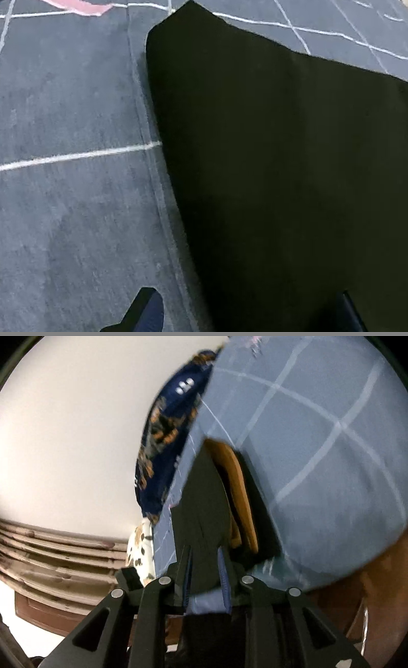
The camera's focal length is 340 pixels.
Could you estimate how far the surface at [27, 118] is from the camera?
15.8 centimetres.
Compute the norm of the vector from the surface at [27, 118] to the surface at [290, 100].
13.5 centimetres.
What is the depth value of the surface at [359, 2]?
43.9 centimetres.
Depth-wise, which is further back, the surface at [109, 272] or the surface at [290, 100]?
The surface at [290, 100].
